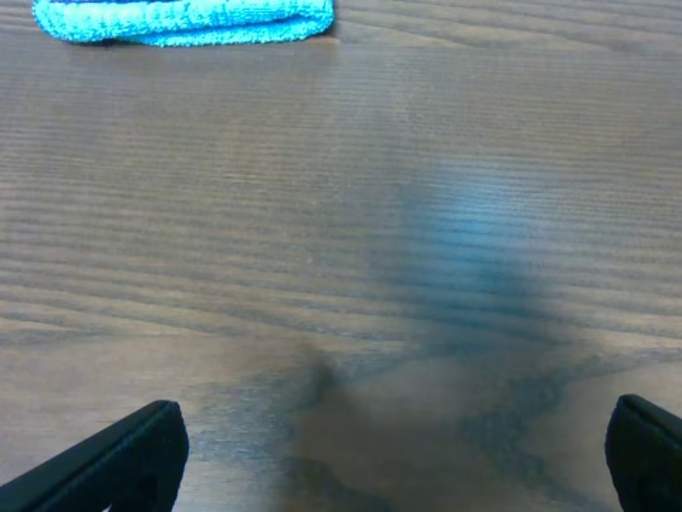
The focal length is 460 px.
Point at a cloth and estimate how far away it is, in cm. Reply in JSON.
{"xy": [159, 22], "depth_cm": 25.1}
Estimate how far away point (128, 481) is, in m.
0.08
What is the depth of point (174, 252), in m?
0.20
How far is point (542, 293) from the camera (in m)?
0.19
